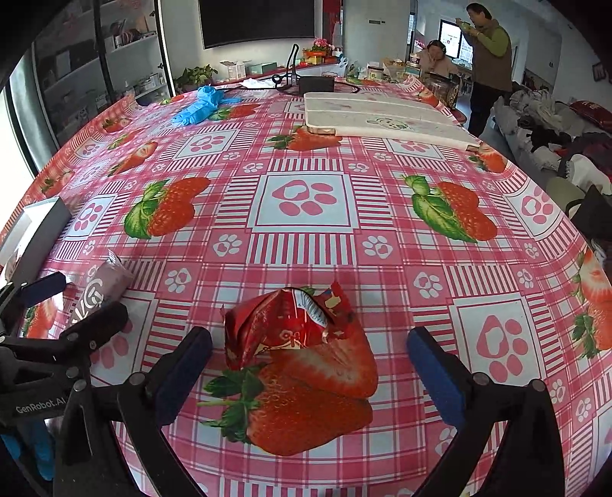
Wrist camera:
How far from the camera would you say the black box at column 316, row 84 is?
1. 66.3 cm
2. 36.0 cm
2

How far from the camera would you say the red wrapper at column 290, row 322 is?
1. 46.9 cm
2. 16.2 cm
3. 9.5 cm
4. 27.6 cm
3

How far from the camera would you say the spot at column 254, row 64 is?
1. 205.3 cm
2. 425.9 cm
1

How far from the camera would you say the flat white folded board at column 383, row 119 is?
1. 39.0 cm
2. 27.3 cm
2

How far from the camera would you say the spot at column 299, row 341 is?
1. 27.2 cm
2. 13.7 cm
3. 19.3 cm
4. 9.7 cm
4

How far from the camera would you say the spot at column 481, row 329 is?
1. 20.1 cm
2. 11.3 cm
2

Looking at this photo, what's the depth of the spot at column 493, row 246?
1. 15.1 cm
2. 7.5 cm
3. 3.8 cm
1

